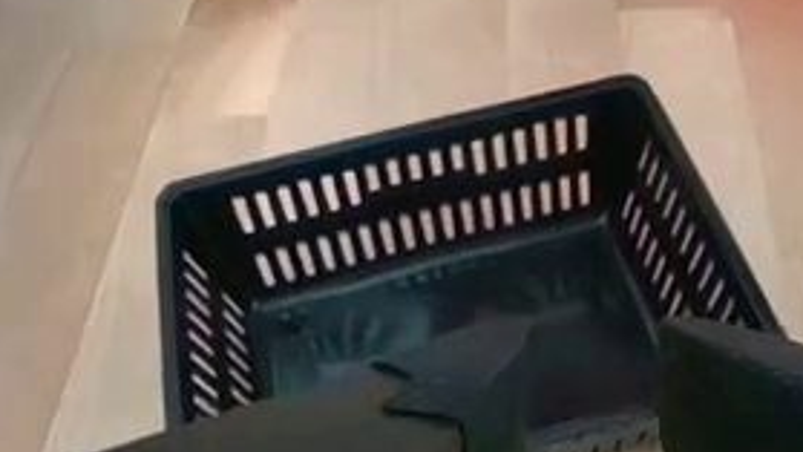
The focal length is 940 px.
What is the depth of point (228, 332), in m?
0.282
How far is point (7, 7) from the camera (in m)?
0.421
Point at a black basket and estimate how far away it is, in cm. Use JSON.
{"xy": [519, 208], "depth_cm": 31.5}
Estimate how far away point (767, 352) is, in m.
0.082
